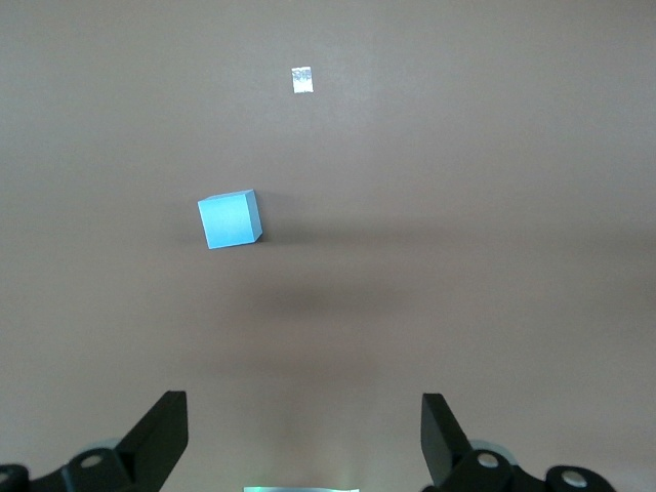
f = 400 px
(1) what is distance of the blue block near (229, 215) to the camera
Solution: 48.8 cm
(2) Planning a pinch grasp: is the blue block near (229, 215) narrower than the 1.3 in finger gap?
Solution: No
